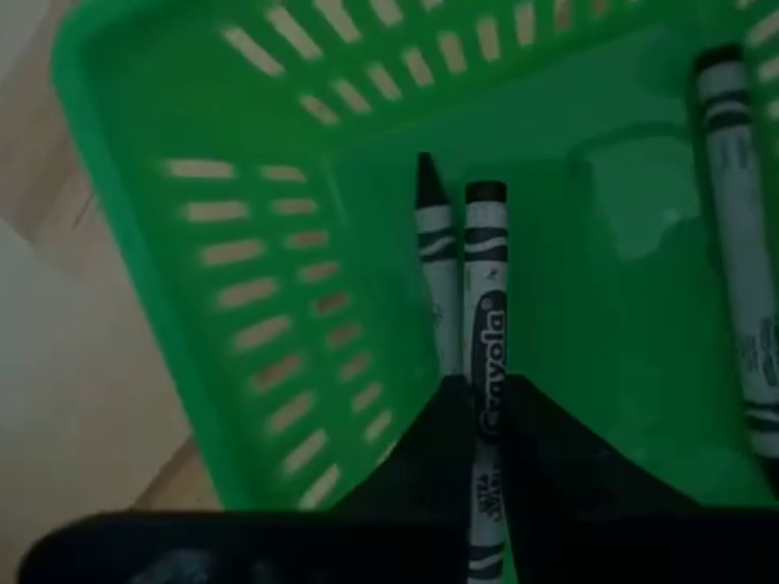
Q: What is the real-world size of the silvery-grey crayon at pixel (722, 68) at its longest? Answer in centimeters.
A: Estimated 9.1 cm.
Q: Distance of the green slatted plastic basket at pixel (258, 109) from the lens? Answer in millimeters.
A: About 98 mm from the camera.
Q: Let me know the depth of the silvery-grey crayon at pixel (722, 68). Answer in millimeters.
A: I'd say 100 mm.
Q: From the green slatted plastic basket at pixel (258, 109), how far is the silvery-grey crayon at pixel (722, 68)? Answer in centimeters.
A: Looks like 8.5 cm.
